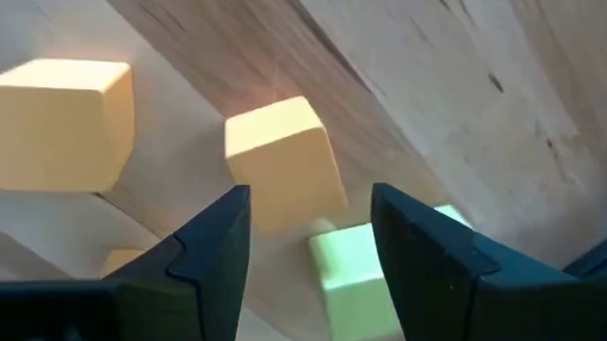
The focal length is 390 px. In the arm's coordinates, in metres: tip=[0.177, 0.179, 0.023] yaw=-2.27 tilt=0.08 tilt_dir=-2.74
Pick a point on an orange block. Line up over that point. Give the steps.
Orange block: at (278, 150)
Spot straight below the gripper: (313, 187)
Gap right in the image ≈ -0.010 m
Gap up in the image ≈ 0.012 m
Image right, in the arm's axes = (cos(yaw), sin(yaw)) = (cos(-2.27), sin(-2.27)) = (-0.644, -0.765)
Image up, in the arm's axes = (-sin(yaw), cos(yaw)) = (0.765, -0.644)
Move = gap right * image right + gap up * image up = -0.010 * (-0.644, -0.765) + 0.012 * (0.765, -0.644) = (0.016, 0.000) m
Goal = tip + move = (0.177, 0.179) + (0.016, 0.000) = (0.193, 0.179) m
Distance to move = sqrt(0.016^2 + 0.000^2) = 0.016 m
Already lined up (within 0.02 m)? 0.016 < 0.02, so yes
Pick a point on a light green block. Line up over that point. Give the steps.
Light green block: at (363, 318)
Spot straight below the gripper: (313, 187)
Gap right in the image ≈ 0.020 m
Gap up in the image ≈ -0.053 m
Image right, in the arm's axes = (cos(yaw), sin(yaw)) = (cos(-2.27), sin(-2.27)) = (-0.644, -0.765)
Image up, in the arm's axes = (-sin(yaw), cos(yaw)) = (0.765, -0.644)
Move = gap right * image right + gap up * image up = 0.020 * (-0.644, -0.765) + (-0.053) * (0.765, -0.644) = (-0.053, 0.019) m
Goal = tip + move = (0.177, 0.179) + (-0.053, 0.019) = (0.124, 0.198) m
Distance to move = sqrt((-0.053)^2 + 0.019^2) = 0.056 m
Already lined up (within 0.02 m)? 0.056 >= 0.02, so no
